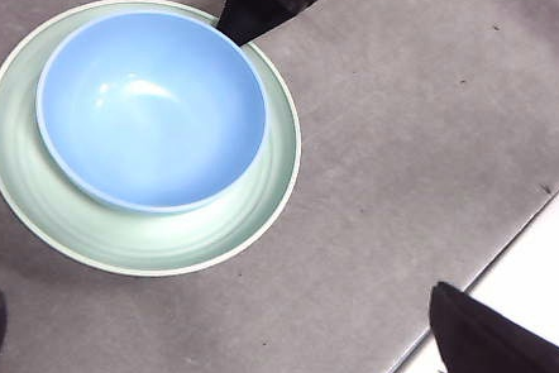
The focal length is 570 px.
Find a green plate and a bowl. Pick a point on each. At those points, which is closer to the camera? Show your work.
Green plate: pixel (105, 238), depth ≈ 33.6 cm
Bowl: pixel (153, 113), depth ≈ 39.6 cm
Compare the depths: 33.6 < 39.6
Closer: green plate
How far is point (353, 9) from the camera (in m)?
0.49
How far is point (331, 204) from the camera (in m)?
0.40
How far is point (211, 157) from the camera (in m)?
0.38
